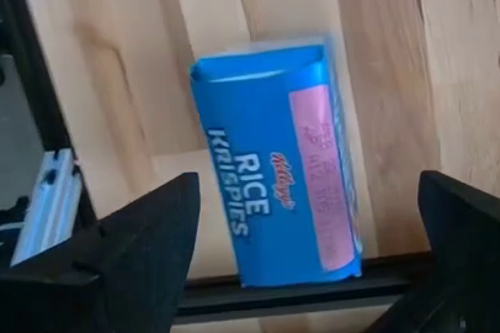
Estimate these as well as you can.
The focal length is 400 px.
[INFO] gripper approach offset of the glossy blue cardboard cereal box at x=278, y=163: 0.2 inches
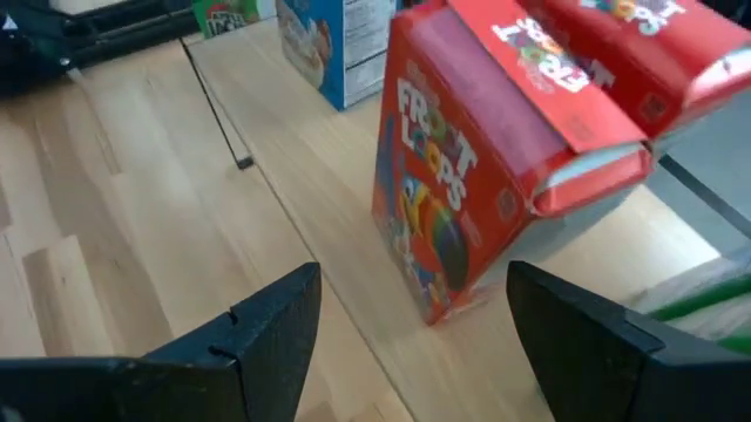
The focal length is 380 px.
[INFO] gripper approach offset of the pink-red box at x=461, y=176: 0.4 inches
